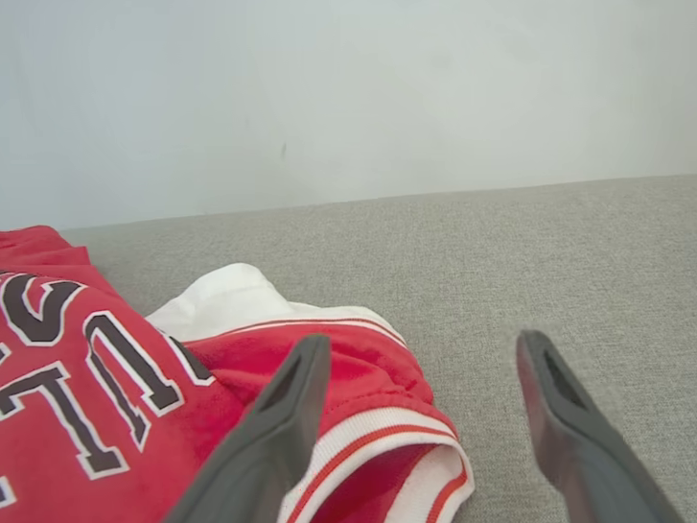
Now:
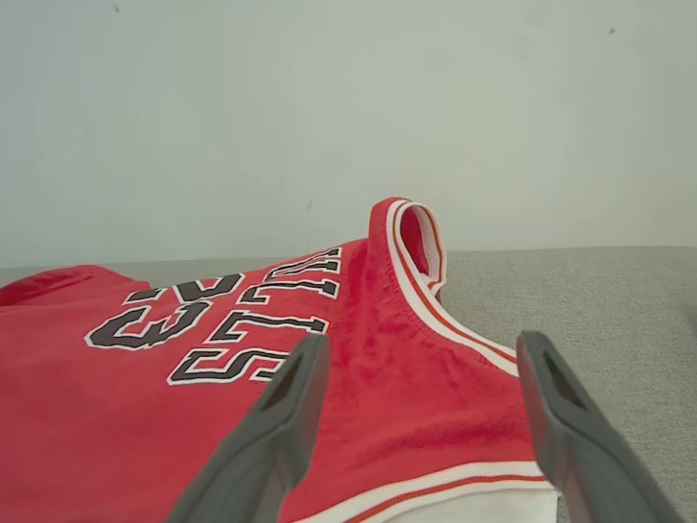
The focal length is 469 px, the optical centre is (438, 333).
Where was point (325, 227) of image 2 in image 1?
[301, 176]
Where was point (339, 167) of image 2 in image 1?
[311, 103]
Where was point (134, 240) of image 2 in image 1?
[90, 204]
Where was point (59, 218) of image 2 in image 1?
[4, 184]
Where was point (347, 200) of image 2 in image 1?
[323, 142]
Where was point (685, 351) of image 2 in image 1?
out of view
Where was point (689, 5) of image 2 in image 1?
out of view
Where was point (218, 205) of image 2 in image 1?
[178, 158]
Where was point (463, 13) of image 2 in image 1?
out of view
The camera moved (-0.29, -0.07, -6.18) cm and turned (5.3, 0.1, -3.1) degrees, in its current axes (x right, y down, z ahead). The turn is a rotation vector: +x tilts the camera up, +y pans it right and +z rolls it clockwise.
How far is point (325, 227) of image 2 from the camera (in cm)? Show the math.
In image 1: (301, 176)
Lens distortion: small
With the camera's turn undone = (301, 176) rotated by (-5.3, -0.1, 3.1) degrees = (311, 216)
Disparity in x = 311 - 325 = -14 px
Pixels from centre = 311 - 438 = -127 px
Depth = (focal length * move right - pixels from centre * move ahead) / disparity = (469 * (-0.29) - (-127) * (-6.18)) / (-14) = (-136.01 - 784.86) / (-14) = -920.87 / (-14) = 65.8 cm
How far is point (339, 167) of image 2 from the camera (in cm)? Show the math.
In image 1: (311, 103)
Lens distortion: small
With the camera's turn undone = (311, 103) rotated by (-5.3, -0.1, 3.1) degrees = (326, 148)
Disparity in y = 148 - 167 = -19 px
Pixels from centre = 148 - 333 = -185 px
Depth = (focal length * move down - pixels from centre * move ahead) / disparity = (469 * (-0.07) - (-185) * (-6.18)) / (-19) = (-32.83 - 1143.3) / (-19) = -1176.13 / (-19) = 61.9 cm
